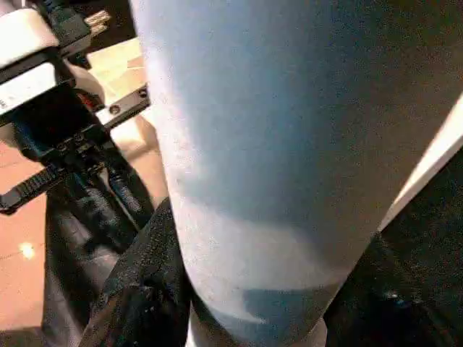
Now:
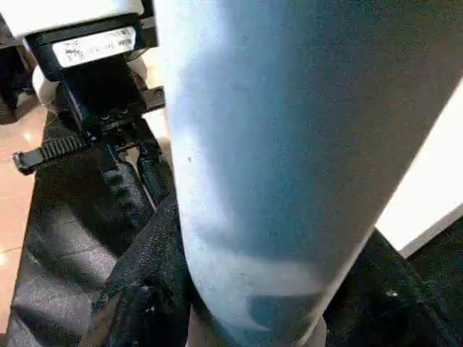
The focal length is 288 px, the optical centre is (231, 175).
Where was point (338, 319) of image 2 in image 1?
on the gripper
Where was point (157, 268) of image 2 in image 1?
on the gripper
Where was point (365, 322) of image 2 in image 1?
on the gripper
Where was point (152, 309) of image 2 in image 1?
on the gripper
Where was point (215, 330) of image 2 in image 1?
on the gripper
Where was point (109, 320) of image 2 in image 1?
on the gripper
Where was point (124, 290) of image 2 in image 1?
on the gripper
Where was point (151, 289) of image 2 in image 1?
on the gripper
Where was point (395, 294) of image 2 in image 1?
on the gripper
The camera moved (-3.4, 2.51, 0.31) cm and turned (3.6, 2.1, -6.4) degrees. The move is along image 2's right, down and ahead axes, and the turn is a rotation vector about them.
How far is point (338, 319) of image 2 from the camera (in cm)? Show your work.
Match in image 1: it moves with the camera, so can't triangulate
Estimated depth ≈ 8.2 cm
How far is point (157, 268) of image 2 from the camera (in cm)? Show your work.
Match in image 1: it moves with the camera, so can't triangulate
Estimated depth ≈ 6.7 cm
